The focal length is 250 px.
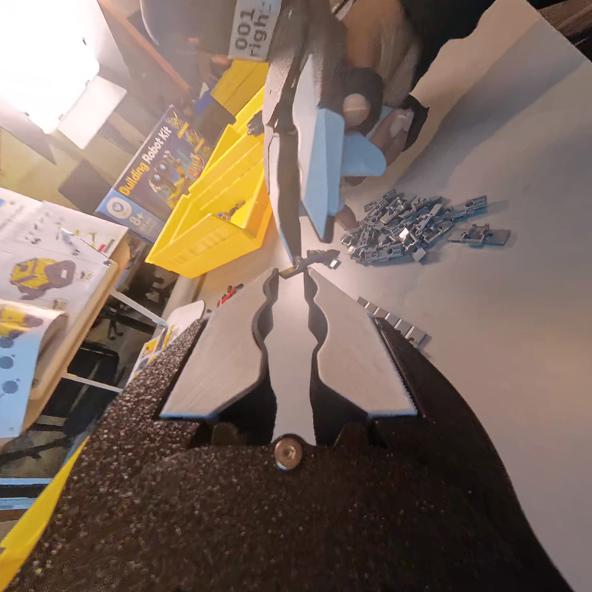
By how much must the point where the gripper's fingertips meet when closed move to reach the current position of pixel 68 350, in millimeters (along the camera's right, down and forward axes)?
(-317, 90, 193)

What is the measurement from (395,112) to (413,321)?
6.49 inches

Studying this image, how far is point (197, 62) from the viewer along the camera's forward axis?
78.0 centimetres

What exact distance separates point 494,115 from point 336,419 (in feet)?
1.05

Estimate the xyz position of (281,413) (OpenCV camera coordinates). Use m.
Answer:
(-0.014, 0.115, 0.242)

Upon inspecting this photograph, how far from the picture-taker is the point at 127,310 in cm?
242.7

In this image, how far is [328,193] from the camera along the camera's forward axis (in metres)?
0.13

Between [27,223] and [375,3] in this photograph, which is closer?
[375,3]

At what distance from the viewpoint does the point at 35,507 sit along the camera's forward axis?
0.29 metres

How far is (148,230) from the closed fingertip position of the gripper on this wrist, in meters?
0.61

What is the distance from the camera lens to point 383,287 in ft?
0.76

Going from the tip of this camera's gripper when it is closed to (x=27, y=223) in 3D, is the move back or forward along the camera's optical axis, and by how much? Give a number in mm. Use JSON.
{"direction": "forward", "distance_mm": 239}

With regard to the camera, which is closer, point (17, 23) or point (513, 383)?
point (513, 383)

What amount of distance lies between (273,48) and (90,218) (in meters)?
0.43

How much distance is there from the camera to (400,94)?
0.617ft

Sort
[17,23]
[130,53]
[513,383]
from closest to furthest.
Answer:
[513,383] < [17,23] < [130,53]

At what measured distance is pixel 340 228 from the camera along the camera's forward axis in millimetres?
315

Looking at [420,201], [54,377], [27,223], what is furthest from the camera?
[27,223]

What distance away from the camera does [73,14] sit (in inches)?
18.43

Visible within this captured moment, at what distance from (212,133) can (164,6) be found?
2.654ft

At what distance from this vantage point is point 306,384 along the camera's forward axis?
0.783ft

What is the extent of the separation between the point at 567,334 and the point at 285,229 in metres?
0.17

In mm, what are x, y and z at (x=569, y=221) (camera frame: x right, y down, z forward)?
(177, -48, 161)

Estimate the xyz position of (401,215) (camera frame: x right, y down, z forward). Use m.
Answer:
(0.103, -0.078, 0.243)

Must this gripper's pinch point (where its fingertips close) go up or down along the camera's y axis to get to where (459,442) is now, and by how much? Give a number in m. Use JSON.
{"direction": "down", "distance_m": 0.049}

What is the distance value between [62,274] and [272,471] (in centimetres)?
48.3
